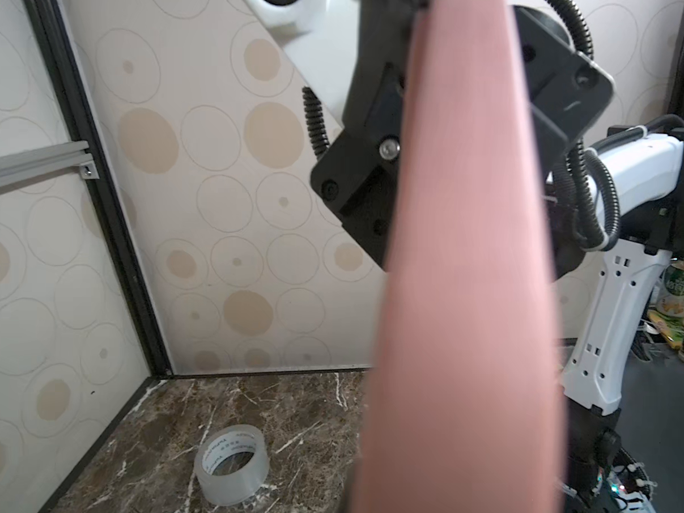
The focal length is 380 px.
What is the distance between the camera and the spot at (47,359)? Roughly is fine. 26 inches
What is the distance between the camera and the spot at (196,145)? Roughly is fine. 28 inches
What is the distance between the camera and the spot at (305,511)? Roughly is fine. 21 inches
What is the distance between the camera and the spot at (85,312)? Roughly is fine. 29 inches
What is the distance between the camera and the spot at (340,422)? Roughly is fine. 26 inches
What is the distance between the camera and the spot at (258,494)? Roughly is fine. 22 inches
